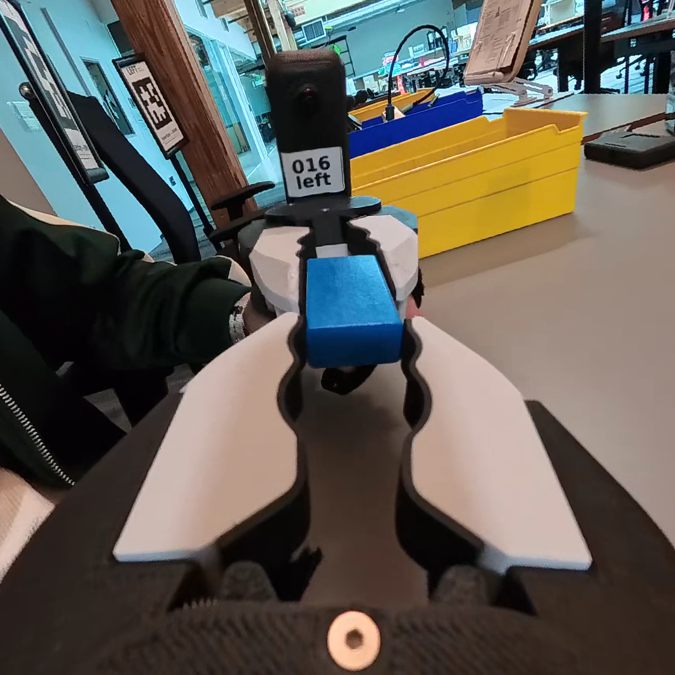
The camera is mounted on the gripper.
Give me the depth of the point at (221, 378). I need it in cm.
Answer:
It's 10.0 centimeters away.
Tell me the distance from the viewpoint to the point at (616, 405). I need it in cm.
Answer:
Estimated at 23.8 centimeters.
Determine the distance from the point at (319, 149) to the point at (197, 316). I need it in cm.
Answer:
About 19.0 centimeters, straight-line.
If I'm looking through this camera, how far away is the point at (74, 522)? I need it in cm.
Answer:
Somewhere near 6.9 centimeters.
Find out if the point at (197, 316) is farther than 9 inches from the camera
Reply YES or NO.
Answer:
YES.
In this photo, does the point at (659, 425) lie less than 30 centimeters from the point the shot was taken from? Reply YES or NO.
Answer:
YES.
